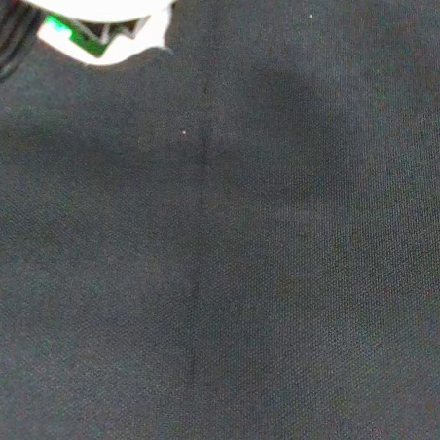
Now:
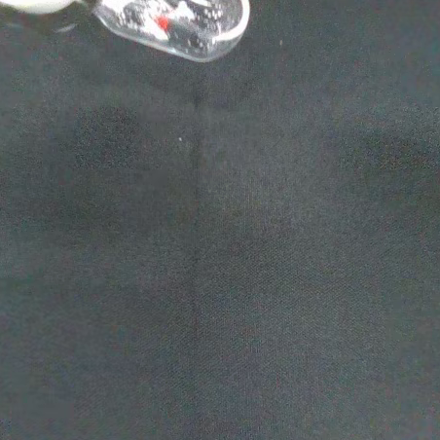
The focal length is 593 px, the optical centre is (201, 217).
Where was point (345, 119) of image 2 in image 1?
[386, 108]
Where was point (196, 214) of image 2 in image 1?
[199, 224]
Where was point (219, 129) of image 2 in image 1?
[231, 120]
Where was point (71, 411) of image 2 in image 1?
out of view
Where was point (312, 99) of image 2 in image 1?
[347, 84]
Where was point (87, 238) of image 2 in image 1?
[65, 252]
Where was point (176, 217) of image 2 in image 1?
[175, 227]
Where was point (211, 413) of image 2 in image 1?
out of view
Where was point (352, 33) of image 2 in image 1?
[399, 3]
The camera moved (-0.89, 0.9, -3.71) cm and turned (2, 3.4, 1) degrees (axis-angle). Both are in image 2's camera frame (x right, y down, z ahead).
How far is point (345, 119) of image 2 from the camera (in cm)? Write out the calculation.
In image 1: (386, 108)
Lens distortion: small
With the camera's turn undone = (386, 108) rotated by (-2, -3.4, -1) degrees = (345, 128)
Parallax in y = 128 − 119 = 9 px, too small to triangulate
Estimated depth ≈ 23.2 cm
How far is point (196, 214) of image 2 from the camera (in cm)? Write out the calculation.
In image 1: (199, 224)
Lens distortion: small
With the camera's turn undone = (199, 224) rotated by (-2, -3.4, -1) degrees = (164, 245)
Parallax in x = 164 − 196 = -32 px
Pixels from centre = 164 − 201 = -37 px
Depth = (focal length × move right − pixels from centre × move ahead) ÷ parallax = (593 × (-0.89) − (-37) × (-3.71)) ÷ (-32) = (-527.77 − 137.27) ÷ (-32) = -665.04 ÷ (-32) = 20.8 cm
